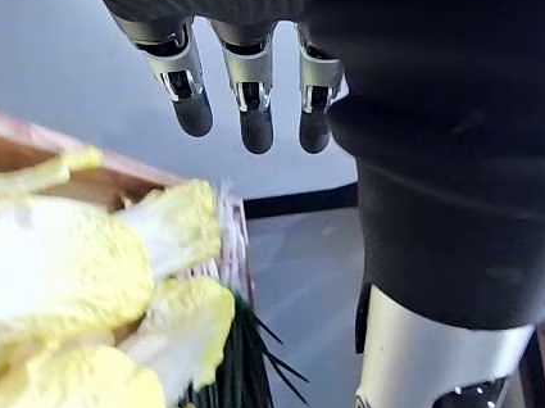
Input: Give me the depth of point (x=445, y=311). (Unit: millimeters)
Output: Approximately 72 millimeters.
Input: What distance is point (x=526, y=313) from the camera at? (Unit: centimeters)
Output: Approximately 6.1 centimeters.
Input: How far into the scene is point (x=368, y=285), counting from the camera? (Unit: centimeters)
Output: Approximately 8.9 centimeters.
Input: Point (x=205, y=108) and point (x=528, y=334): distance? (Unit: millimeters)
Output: Approximately 159 millimeters.
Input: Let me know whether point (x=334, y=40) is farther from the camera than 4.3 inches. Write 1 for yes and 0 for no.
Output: 0
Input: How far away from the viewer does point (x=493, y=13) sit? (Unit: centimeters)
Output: Approximately 4.5 centimeters.
